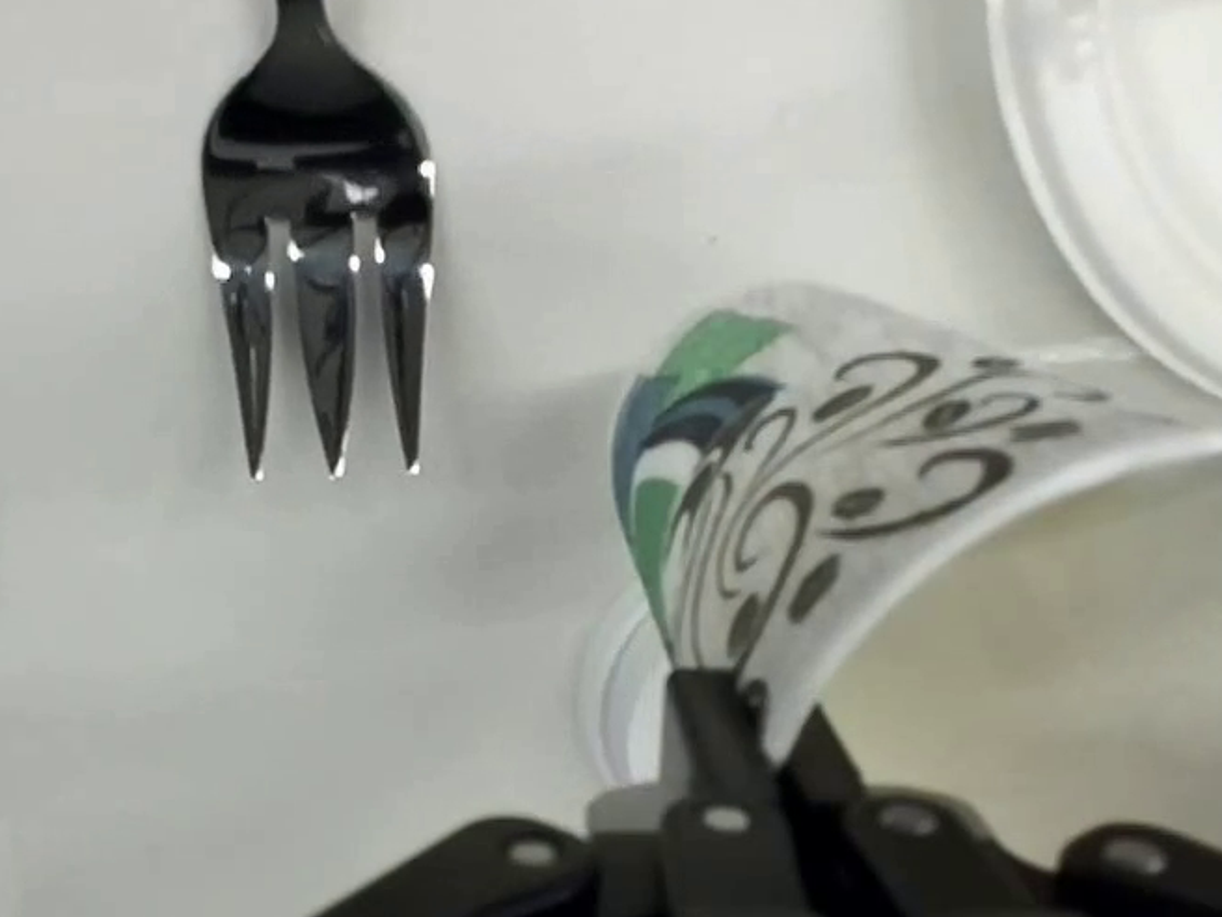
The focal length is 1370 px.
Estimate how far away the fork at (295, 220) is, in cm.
25.0
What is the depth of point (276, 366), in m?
0.27
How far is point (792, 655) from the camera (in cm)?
15.0
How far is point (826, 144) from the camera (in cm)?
26.0
